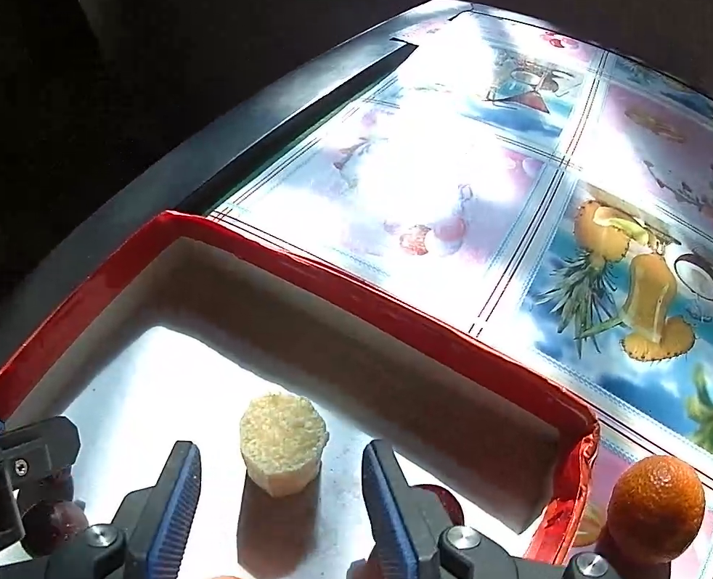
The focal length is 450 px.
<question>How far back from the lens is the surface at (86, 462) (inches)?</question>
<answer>5.8 inches.</answer>
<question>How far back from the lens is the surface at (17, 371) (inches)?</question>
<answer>5.8 inches.</answer>
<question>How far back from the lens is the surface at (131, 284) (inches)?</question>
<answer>7.5 inches.</answer>
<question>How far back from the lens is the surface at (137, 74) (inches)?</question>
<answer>57.8 inches.</answer>
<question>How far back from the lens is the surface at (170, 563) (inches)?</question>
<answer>2.9 inches.</answer>
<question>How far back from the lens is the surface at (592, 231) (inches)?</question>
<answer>8.4 inches.</answer>
